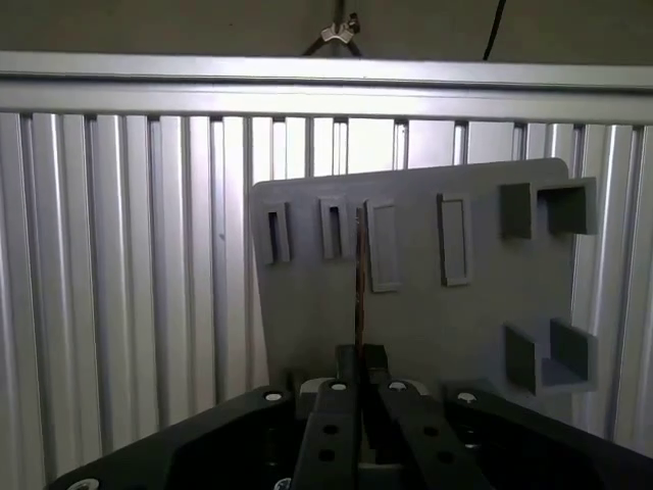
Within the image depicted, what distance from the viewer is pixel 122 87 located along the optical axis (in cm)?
25.2

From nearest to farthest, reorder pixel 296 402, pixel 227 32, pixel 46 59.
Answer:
pixel 296 402 → pixel 46 59 → pixel 227 32

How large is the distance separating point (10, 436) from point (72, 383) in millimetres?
58

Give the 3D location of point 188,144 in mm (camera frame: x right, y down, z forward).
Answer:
(-89, -67, 257)

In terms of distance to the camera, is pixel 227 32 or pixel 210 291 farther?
pixel 227 32

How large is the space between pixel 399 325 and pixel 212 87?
0.638 feet

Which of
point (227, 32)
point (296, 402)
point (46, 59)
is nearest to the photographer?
point (296, 402)

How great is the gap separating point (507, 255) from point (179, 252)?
0.21 meters

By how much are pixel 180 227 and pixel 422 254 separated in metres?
0.16

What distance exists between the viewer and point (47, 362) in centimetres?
27.0

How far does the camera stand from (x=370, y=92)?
0.26m

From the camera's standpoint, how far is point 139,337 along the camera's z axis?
269 mm

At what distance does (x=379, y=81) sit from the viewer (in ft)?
0.84

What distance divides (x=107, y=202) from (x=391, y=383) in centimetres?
22.3

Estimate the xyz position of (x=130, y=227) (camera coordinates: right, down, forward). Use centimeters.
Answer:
(-12.8, -1.4, 26.1)

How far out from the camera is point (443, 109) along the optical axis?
259 mm

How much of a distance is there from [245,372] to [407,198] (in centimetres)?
15.8

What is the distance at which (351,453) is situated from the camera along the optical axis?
8.3 centimetres

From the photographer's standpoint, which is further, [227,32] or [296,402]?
[227,32]

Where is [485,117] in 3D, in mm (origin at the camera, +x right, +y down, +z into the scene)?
(103, -85, 261)

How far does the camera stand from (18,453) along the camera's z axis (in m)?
0.28

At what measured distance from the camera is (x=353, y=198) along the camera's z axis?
254 millimetres

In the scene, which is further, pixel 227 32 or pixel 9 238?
pixel 227 32
